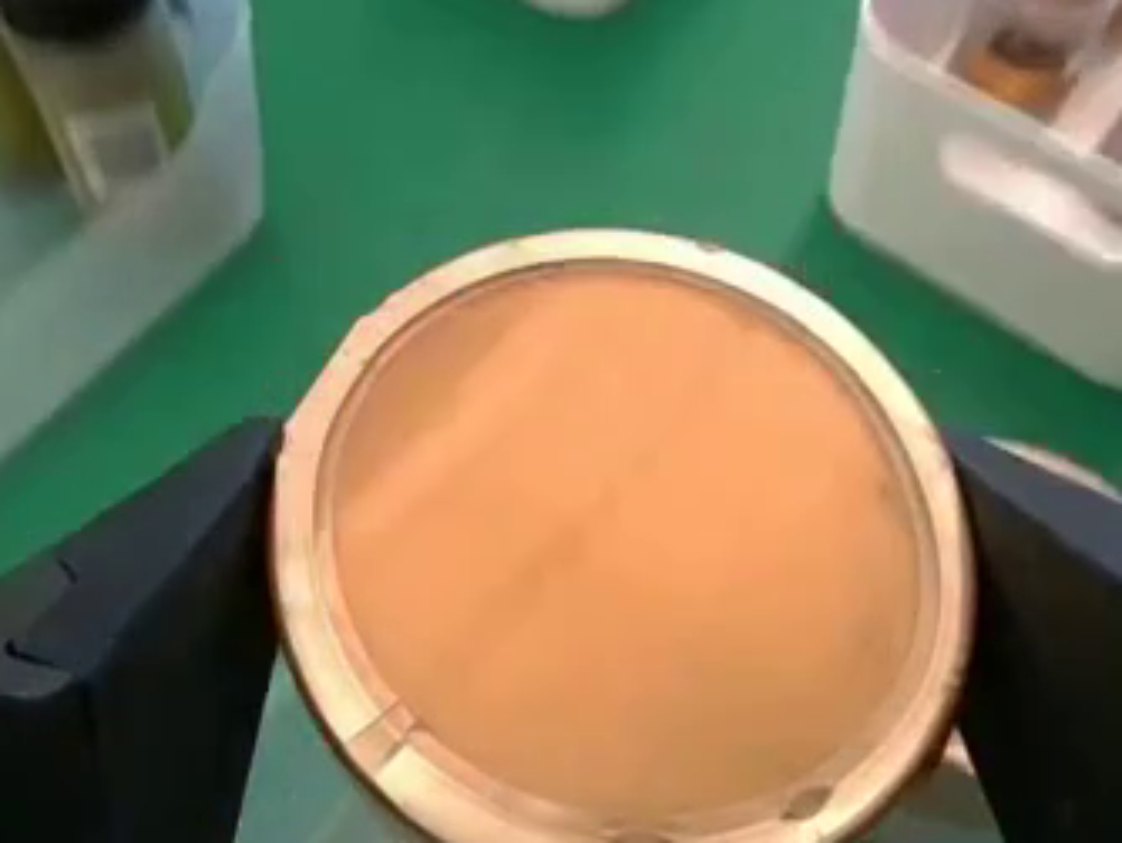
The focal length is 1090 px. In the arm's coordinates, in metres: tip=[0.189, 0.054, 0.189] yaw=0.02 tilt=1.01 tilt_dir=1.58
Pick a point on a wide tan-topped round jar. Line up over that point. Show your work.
Wide tan-topped round jar: at (609, 515)
Spot straight below the gripper: (566, 476)
Offset right in the picture ≈ 0.002 m
Offset up in the picture ≈ -0.012 m
Picture right, in the arm's axes = (cos(yaw), sin(yaw)) = (cos(0.02), sin(0.02)) = (1.000, 0.020)
Picture up, in the arm's axes = (-sin(yaw), cos(yaw)) = (-0.020, 1.000)
Move = offset right × picture right + offset up × picture up = 0.002 × (1.000, 0.020) + (-0.012) × (-0.020, 1.000) = (0.002, -0.012) m
Goal = tip + move = (0.189, 0.054) + (0.002, -0.012) = (0.191, 0.042) m
Length of the move = √(0.002² + (-0.012)²) = 0.012 m
Lined up to begin with (within 0.02 m)? 0.012 < 0.02, so yes
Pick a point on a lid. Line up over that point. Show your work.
Lid: at (297, 596)
Spot straight below the gripper: (566, 476)
Offset right in the picture ≈ -0.023 m
Offset up in the picture ≈ -0.019 m
Picture right, in the arm's axes = (cos(yaw), sin(yaw)) = (cos(0.02), sin(0.02)) = (1.000, 0.020)
Picture up, in the arm's axes = (-sin(yaw), cos(yaw)) = (-0.020, 1.000)
Move = offset right × picture right + offset up × picture up = -0.023 × (1.000, 0.020) + (-0.019) × (-0.020, 1.000) = (-0.023, -0.019) m
Goal = tip + move = (0.189, 0.054) + (-0.023, -0.019) = (0.166, 0.035) m
Length of the move = √((-0.023)² + (-0.019)²) = 0.030 m
Lined up to begin with (within 0.02 m)? 0.030 ≥ 0.02, so no
